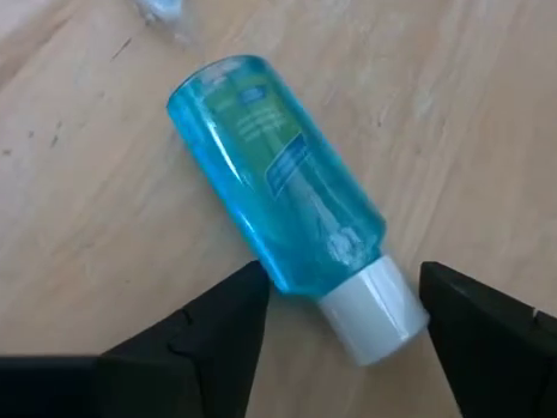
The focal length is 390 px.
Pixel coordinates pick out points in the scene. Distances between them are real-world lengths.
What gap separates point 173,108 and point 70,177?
0.040 meters

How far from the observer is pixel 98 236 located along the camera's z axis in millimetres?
116

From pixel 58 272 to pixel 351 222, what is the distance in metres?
0.084

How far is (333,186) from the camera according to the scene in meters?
0.101

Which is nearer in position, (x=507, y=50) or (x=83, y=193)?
(x=83, y=193)

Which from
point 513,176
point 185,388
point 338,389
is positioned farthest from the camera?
point 513,176

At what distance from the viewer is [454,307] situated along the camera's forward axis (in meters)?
0.083

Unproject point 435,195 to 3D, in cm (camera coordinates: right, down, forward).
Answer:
(5.1, -0.4, 12.2)

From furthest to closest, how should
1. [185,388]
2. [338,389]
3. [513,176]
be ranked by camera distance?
[513,176]
[338,389]
[185,388]

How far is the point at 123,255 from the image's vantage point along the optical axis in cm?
11.5

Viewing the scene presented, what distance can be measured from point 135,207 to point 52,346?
43 millimetres

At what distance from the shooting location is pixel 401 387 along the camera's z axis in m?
0.105

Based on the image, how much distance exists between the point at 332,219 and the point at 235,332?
3.8cm

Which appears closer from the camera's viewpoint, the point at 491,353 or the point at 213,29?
the point at 491,353

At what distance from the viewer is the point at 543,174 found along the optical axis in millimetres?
125

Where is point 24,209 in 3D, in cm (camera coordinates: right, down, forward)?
(-7.5, 0.0, 11.8)

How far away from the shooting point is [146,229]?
0.385 ft

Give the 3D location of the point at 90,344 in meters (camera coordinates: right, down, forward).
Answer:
(-0.051, 0.037, 0.107)

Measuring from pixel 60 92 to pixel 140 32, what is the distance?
0.034 metres

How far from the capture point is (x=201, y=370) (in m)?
0.059

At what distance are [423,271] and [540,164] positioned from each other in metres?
0.066

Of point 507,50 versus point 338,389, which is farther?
point 507,50

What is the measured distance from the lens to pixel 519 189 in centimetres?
12.3
